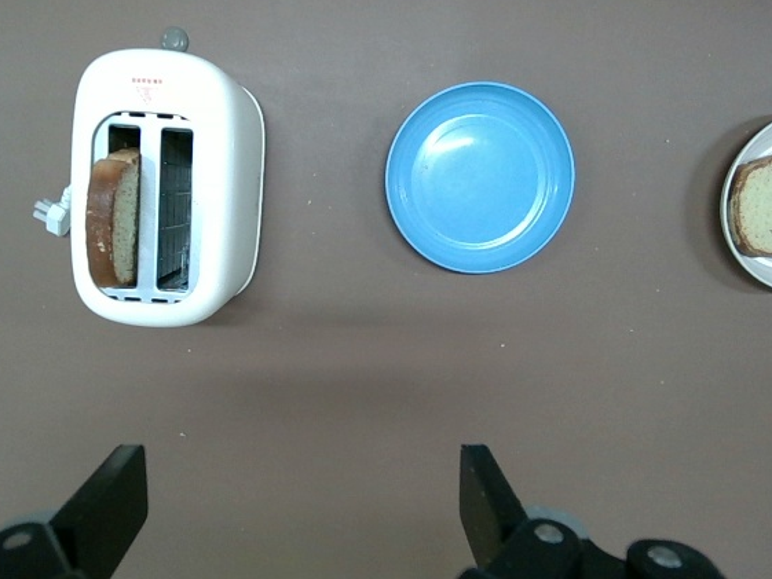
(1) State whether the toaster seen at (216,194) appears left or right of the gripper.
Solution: Easy: left.
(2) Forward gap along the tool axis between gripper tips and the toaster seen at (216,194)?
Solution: Roughly 0.260 m ahead of the tips.
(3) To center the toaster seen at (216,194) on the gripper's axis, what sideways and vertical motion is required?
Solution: Go 0.085 m to the left and 0.087 m up.
